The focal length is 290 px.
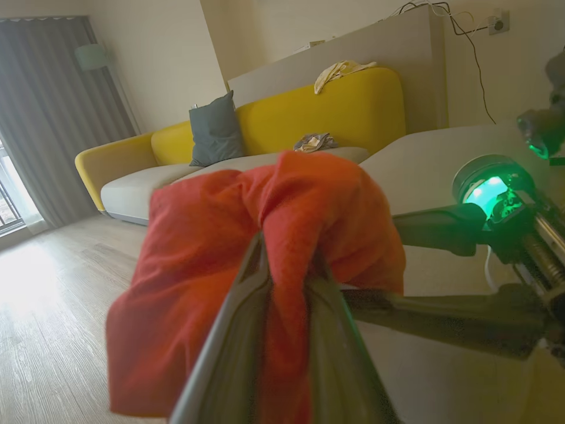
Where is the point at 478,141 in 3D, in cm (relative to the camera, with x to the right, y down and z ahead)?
(60.6, -22.0, 86.1)

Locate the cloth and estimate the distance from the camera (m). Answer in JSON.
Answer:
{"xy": [200, 265], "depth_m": 0.106}

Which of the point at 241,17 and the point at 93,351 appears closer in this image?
the point at 93,351

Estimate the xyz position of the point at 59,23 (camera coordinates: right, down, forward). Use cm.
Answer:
(-228.6, -192.3, 285.6)

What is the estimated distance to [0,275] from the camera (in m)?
2.016

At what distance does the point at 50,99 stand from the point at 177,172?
210.8cm

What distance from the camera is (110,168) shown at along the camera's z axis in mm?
2555

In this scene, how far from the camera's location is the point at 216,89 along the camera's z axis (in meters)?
2.380

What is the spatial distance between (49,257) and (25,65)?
6.551 feet

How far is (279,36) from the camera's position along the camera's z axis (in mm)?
2108

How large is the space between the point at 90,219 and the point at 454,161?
3132mm

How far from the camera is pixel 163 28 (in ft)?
8.107

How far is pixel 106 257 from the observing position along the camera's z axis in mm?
1807

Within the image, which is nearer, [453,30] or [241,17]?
[453,30]

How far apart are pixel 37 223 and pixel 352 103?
3.233 meters

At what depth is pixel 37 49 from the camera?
108.52 inches

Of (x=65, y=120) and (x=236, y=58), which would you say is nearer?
(x=236, y=58)

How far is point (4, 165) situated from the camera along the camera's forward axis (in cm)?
270.4

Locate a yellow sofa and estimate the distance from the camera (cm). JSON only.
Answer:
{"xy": [331, 112], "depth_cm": 139.2}
